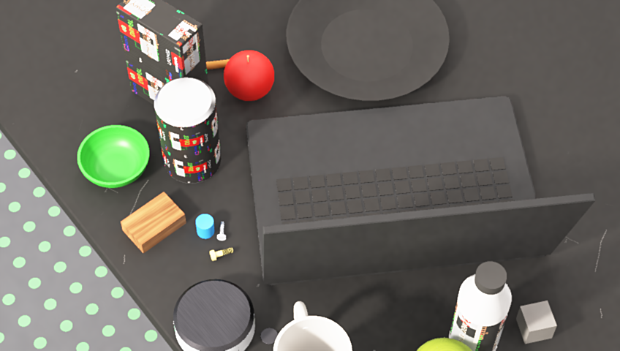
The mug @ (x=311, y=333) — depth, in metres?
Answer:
Around 1.2 m.
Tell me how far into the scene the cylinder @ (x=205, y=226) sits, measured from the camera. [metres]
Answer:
Around 1.4 m.
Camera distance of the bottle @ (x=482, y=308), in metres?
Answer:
Around 1.2 m.
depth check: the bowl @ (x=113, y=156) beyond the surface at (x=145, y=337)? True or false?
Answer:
False.
